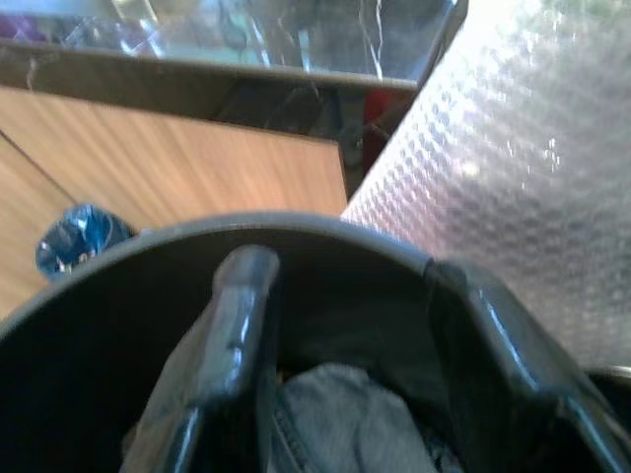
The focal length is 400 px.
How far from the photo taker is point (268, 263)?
0.088 meters

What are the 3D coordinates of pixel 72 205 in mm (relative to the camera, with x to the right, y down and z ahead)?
(-538, -64, 867)

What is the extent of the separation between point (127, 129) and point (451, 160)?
2.191 feet

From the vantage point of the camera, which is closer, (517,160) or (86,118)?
(517,160)

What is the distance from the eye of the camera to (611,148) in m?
0.141

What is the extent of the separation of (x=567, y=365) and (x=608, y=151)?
11.4 centimetres

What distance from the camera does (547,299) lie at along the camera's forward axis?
0.196 metres

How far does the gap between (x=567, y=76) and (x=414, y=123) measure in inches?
3.62

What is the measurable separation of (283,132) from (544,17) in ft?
1.342

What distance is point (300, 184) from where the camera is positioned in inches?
24.32

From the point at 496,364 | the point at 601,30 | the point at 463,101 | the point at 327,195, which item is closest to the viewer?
the point at 496,364

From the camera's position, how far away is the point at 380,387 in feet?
1.026

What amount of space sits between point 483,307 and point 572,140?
0.105 metres

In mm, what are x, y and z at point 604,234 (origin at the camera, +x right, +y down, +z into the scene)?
(117, 0, 164)

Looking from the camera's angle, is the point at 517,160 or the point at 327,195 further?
the point at 327,195

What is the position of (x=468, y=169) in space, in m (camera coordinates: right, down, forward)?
(0.066, -0.029, 0.178)

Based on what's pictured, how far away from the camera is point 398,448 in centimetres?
27.4

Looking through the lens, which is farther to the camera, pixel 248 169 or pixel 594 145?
pixel 248 169

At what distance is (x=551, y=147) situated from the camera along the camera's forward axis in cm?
14.7

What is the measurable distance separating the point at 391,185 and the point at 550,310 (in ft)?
0.350

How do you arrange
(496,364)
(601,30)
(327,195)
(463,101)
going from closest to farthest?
(496,364) < (601,30) < (463,101) < (327,195)

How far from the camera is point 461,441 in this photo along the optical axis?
79 mm

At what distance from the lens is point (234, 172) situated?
672 mm
